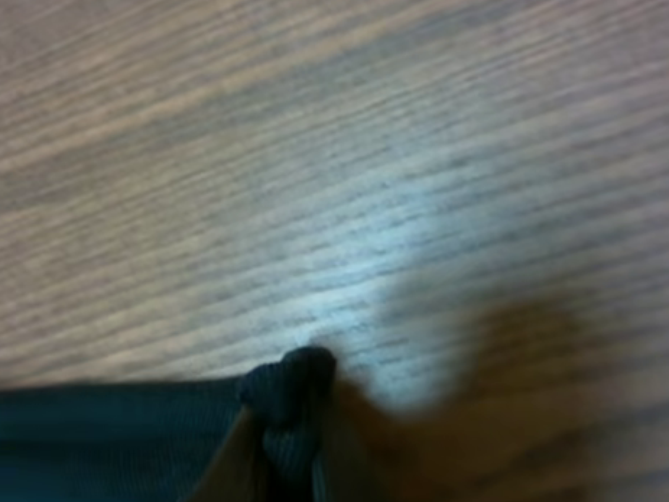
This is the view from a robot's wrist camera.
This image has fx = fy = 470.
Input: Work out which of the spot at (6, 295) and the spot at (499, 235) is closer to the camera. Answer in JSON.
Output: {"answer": "spot at (499, 235)"}
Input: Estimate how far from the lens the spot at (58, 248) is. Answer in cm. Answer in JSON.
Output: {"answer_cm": 12.1}
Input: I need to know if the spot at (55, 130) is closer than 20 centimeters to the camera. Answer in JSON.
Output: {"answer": true}
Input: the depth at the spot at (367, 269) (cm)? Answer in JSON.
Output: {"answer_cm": 10.4}
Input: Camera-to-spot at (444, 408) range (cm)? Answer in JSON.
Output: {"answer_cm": 9.7}
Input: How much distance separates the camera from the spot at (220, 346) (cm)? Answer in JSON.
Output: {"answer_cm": 10.8}
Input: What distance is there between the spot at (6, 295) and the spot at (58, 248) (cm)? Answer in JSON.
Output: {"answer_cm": 2.1}
